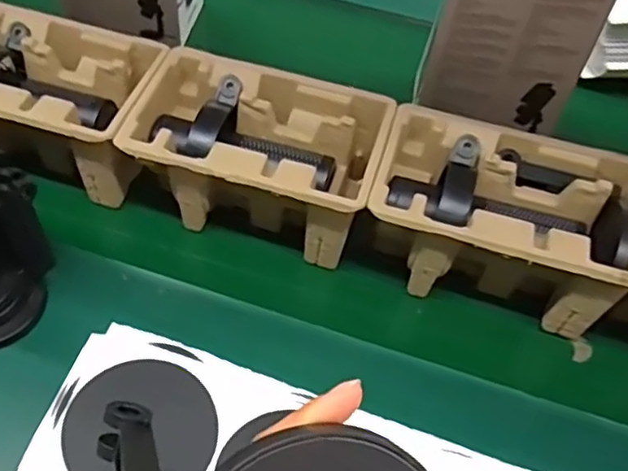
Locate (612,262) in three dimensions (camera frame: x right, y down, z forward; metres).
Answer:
(0.240, 0.024, 0.542)

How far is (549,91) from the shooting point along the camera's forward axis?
69.2cm

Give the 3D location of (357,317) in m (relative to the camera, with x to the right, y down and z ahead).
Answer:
(0.043, 0.084, 0.646)

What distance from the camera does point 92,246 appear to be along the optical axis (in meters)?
0.652

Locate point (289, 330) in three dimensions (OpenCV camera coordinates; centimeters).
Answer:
(-2.3, 8.8, 57.7)

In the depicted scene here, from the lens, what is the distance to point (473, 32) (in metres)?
0.644

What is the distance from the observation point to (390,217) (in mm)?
537

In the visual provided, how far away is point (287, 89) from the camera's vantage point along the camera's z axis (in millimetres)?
626

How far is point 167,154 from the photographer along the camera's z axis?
546mm

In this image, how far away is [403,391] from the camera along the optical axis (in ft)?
1.869

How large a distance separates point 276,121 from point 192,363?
0.292 metres

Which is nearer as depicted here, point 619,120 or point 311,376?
point 311,376

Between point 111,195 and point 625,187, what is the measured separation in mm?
477

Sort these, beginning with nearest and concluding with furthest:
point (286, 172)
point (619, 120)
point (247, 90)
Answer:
1. point (286, 172)
2. point (247, 90)
3. point (619, 120)

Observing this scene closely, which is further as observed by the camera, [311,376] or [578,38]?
[578,38]

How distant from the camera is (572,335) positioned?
0.589 meters

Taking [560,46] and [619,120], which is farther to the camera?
[619,120]

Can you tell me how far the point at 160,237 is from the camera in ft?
2.150

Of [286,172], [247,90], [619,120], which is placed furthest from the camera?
[619,120]

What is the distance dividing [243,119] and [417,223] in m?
0.200

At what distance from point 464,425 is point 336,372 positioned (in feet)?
0.393

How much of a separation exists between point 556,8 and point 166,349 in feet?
1.508

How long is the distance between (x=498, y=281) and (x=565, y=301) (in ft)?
0.218
